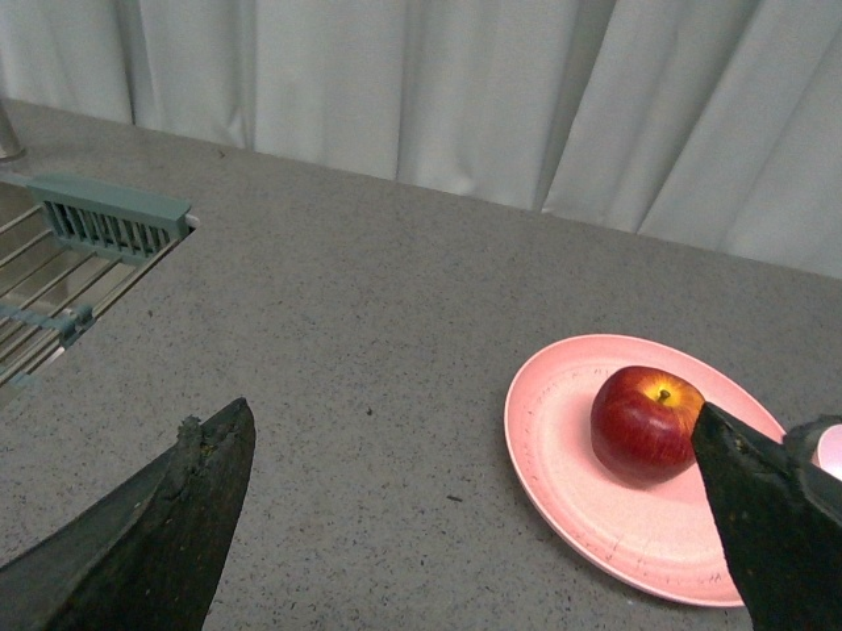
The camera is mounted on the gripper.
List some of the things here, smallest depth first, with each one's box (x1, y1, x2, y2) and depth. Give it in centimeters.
1. red apple: [591, 365, 705, 484]; 34.9 cm
2. pink plate: [505, 335, 784, 607]; 35.8 cm
3. white curtain: [0, 0, 842, 277]; 57.7 cm
4. metal dish rack: [0, 174, 193, 408]; 64.7 cm

